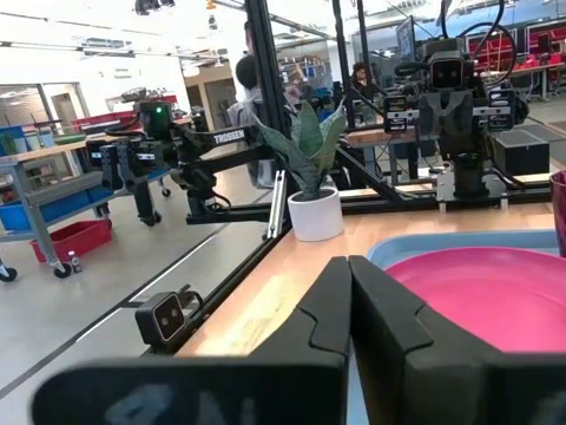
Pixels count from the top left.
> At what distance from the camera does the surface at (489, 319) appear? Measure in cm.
36.9 centimeters
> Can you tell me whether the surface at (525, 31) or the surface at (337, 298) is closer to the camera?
the surface at (337, 298)
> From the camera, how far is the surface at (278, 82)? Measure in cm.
75.2 centimeters
